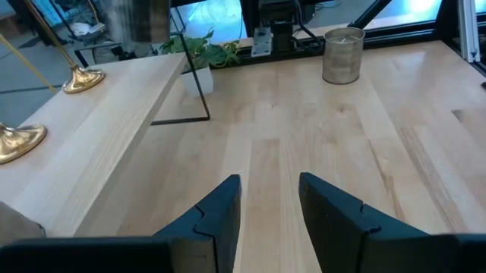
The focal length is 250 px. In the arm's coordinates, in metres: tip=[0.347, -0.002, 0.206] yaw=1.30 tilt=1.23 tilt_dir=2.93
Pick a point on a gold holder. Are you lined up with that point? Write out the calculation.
Gold holder: at (20, 139)
Going straight down, the gripper lands: below the image
Offset right in the image ~ -0.280 m
Offset up in the image ~ 0.142 m
Image right, in the arm's axes = (cos(yaw), sin(yaw)) = (cos(1.30), sin(1.30)) = (0.267, 0.964)
Image up, in the arm's axes = (-sin(yaw), cos(yaw)) = (-0.964, 0.267)
Move = offset right * image right + offset up * image up = -0.280 * (0.267, 0.964) + 0.142 * (-0.964, 0.267) = (-0.212, -0.232) m
Target = tip + move = (0.347, -0.002) + (-0.212, -0.232) = (0.135, -0.234) m
Distance to move = sqrt((-0.212)**2 + (-0.232)**2) = 0.314 m
Lined up (within 0.02 m)? 0.314 >= 0.02, so no
